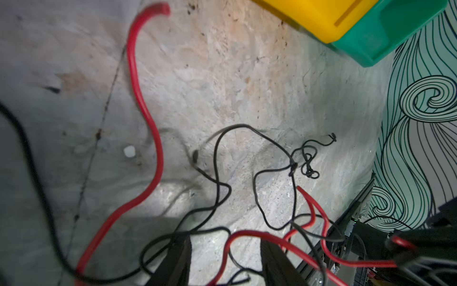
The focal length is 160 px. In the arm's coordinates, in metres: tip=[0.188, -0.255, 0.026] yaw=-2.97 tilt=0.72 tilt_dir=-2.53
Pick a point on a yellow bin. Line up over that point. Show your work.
Yellow bin: at (327, 18)
Going straight down, the gripper lands at: (205, 222)
Offset right in the picture ≈ 0.071 m
Offset up in the picture ≈ 0.124 m
Picture right, in the arm's axes = (cos(yaw), sin(yaw)) = (cos(-2.97), sin(-2.97)) = (-0.985, -0.171)
Picture up, in the arm's axes = (-sin(yaw), cos(yaw)) = (0.171, -0.985)
Move = offset right × picture right + offset up × picture up = 0.071 × (-0.985, -0.171) + 0.124 × (0.171, -0.985) = (-0.049, -0.134) m
New position = tip + move = (0.188, -0.255) + (-0.049, -0.134) = (0.139, -0.389) m
Length of the move = √((-0.049)² + (-0.134)²) = 0.143 m
Already lined up (within 0.02 m)? 0.143 ≥ 0.02, so no
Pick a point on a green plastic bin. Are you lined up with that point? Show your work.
Green plastic bin: at (394, 19)
Going straight down, the gripper lands at: (205, 222)
Offset right in the picture ≈ 0.209 m
Offset up in the picture ≈ 0.161 m
Picture right, in the arm's axes = (cos(yaw), sin(yaw)) = (cos(-2.97), sin(-2.97)) = (-0.985, -0.171)
Picture up, in the arm's axes = (-sin(yaw), cos(yaw)) = (0.171, -0.985)
Move = offset right × picture right + offset up × picture up = 0.209 × (-0.985, -0.171) + 0.161 × (0.171, -0.985) = (-0.178, -0.194) m
New position = tip + move = (0.188, -0.255) + (-0.178, -0.194) = (0.010, -0.449) m
Length of the move = √((-0.178)² + (-0.194)²) = 0.263 m
Lined up (within 0.02 m)? 0.263 ≥ 0.02, so no
